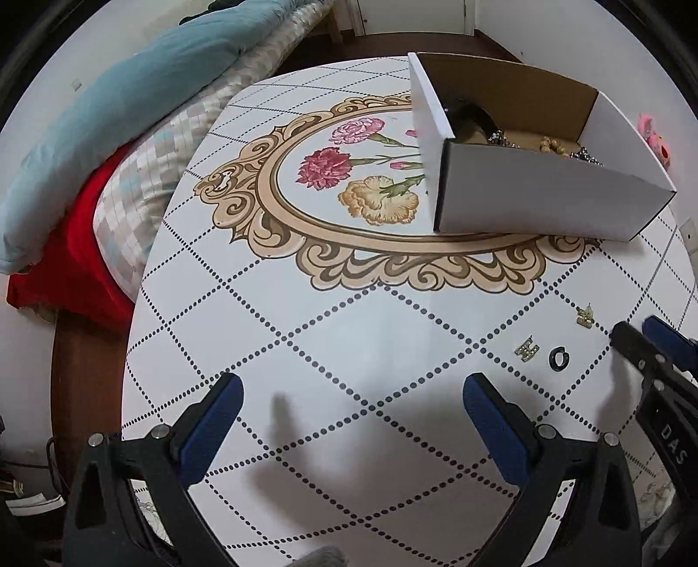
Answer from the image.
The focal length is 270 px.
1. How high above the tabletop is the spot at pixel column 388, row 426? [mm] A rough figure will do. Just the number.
0
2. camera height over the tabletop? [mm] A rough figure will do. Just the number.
138
